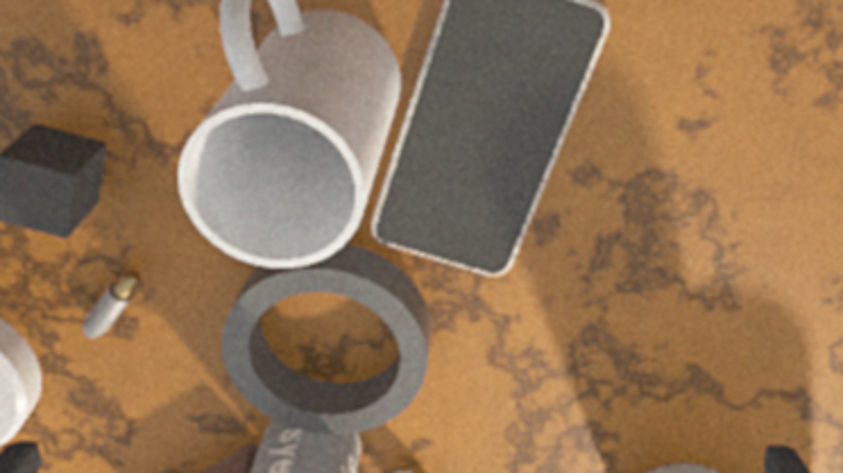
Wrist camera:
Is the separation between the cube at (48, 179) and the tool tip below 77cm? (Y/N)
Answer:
Y
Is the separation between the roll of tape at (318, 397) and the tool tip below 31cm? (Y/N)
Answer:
N
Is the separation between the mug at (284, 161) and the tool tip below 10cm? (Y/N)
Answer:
N
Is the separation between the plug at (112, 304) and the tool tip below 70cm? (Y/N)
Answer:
Y
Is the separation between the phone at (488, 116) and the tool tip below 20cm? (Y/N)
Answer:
N
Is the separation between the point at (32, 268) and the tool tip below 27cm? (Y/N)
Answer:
N
